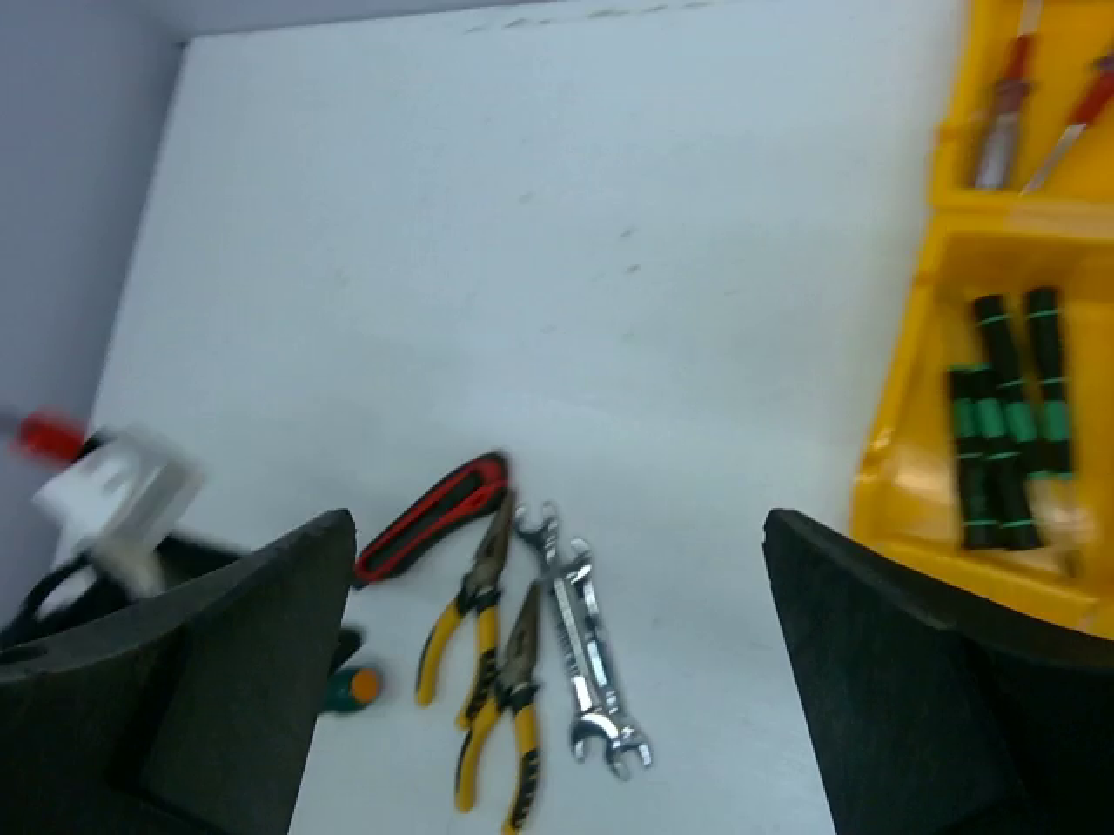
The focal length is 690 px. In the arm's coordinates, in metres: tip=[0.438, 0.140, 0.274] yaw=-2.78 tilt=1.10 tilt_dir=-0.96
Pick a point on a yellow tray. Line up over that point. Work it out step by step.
Yellow tray: at (993, 242)
Where the gripper would land: (768, 550)
Error right in the image: about 0.124 m
Error up in the image: about 0.140 m
Image right, in the arm's axes = (cos(yaw), sin(yaw)) = (cos(-2.78), sin(-2.78)) = (-0.935, -0.354)
Image up, in the arm's axes = (-sin(yaw), cos(yaw)) = (0.354, -0.935)
Move = error right * image right + error up * image up = 0.124 * (-0.935, -0.354) + 0.140 * (0.354, -0.935) = (-0.066, -0.175) m
Goal = tip + move = (0.438, 0.140) + (-0.066, -0.175) = (0.372, -0.035) m
Length of the move = sqrt((-0.066)^2 + (-0.175)^2) = 0.187 m
Lined up to begin with (within 0.02 m)? 0.187 >= 0.02, so no
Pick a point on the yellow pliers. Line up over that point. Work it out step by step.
Yellow pliers: at (516, 688)
Where the gripper would land: (768, 550)
Error right in the image: about -0.163 m
Error up in the image: about -0.086 m
Image right, in the arm's axes = (cos(yaw), sin(yaw)) = (cos(-2.78), sin(-2.78)) = (-0.935, -0.354)
Image up, in the arm's axes = (-sin(yaw), cos(yaw)) = (0.354, -0.935)
Move = error right * image right + error up * image up = -0.163 * (-0.935, -0.354) + (-0.086) * (0.354, -0.935) = (0.122, 0.138) m
Goal = tip + move = (0.438, 0.140) + (0.122, 0.138) = (0.560, 0.278) m
Length of the move = sqrt(0.122^2 + 0.138^2) = 0.184 m
Lined up to begin with (within 0.02 m)? 0.184 >= 0.02, so no
